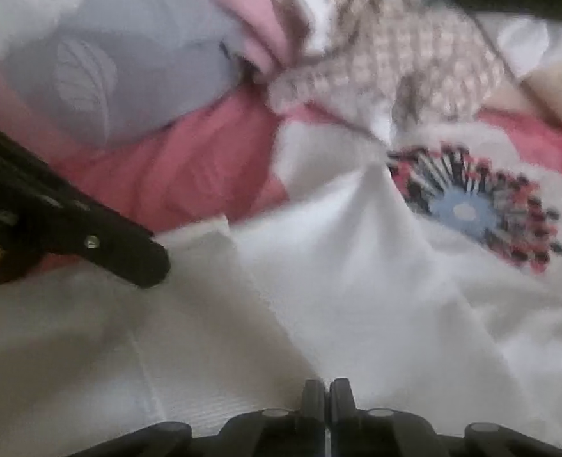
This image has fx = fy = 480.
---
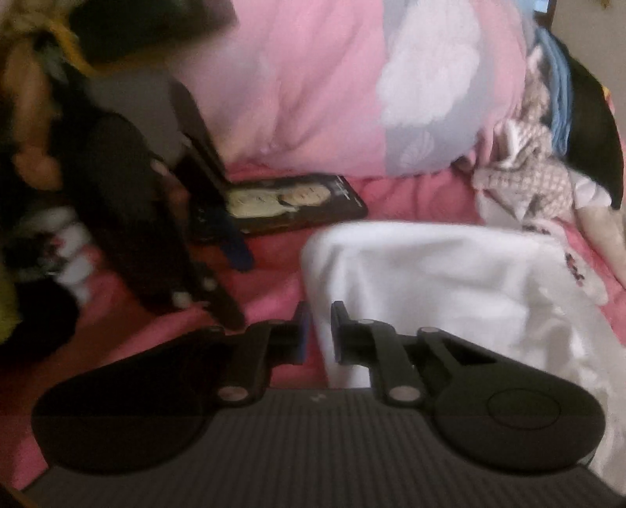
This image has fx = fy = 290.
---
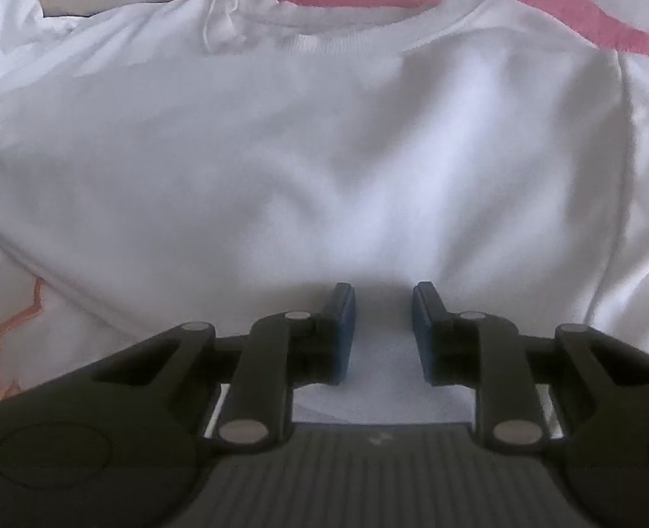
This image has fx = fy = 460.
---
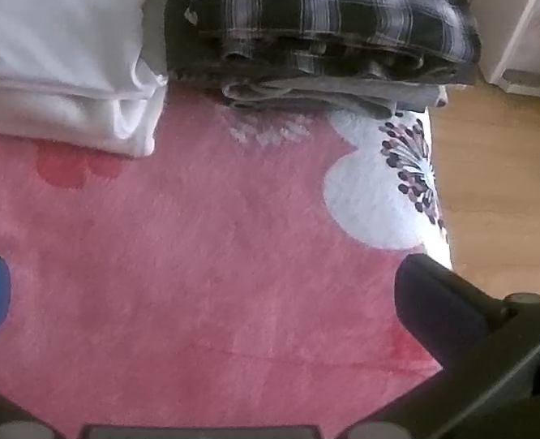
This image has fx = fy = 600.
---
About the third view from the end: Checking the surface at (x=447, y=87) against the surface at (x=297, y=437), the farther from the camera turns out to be the surface at (x=447, y=87).
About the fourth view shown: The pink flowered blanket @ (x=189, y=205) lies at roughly 45.9 cm from the camera.
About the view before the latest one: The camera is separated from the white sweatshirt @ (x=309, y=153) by 16.5 cm.
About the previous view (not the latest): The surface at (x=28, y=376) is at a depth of 15.6 cm.
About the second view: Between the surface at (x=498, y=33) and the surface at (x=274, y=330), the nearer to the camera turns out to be the surface at (x=274, y=330).
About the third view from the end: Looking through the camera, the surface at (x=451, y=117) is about 29.4 cm away.
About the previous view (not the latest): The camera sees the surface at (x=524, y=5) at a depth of 21.1 cm.
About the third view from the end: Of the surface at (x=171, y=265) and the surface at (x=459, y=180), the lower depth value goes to the surface at (x=171, y=265).
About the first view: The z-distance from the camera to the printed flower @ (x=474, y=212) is 27.7 cm.
